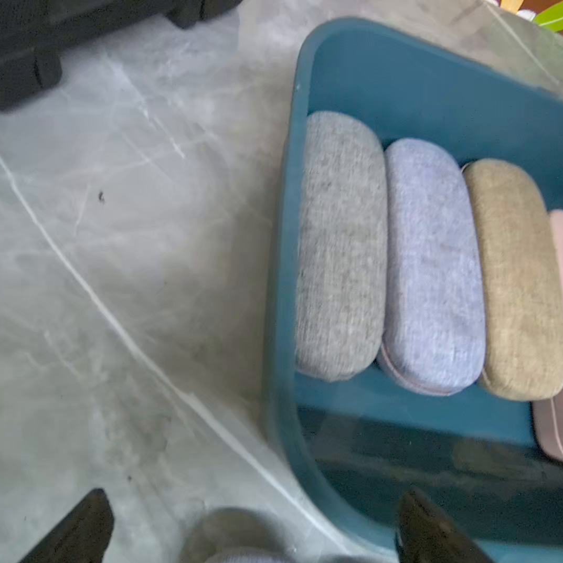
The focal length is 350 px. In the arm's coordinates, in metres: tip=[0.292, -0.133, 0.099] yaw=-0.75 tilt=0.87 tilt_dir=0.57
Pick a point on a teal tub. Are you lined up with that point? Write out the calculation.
Teal tub: at (462, 82)
Spot straight below the gripper: (204, 486)
Gap right in the picture ≈ 0.141 m
Gap up in the picture ≈ 0.216 m
Picture right, in the arm's axes = (cos(yaw), sin(yaw)) = (cos(-0.75), sin(-0.75)) = (0.732, -0.682)
Picture up, in the arm's axes = (-sin(yaw), cos(yaw)) = (0.682, 0.732)
Move = gap right * picture right + gap up * picture up = 0.141 * (0.732, -0.682) + 0.216 * (0.682, 0.732) = (0.251, 0.062) m
Goal = tip + move = (0.292, -0.133) + (0.251, 0.062) = (0.543, -0.071) m
Distance to move = sqrt(0.251^2 + 0.062^2) = 0.259 m
Lined up (within 0.02 m)? 0.259 >= 0.02, so no
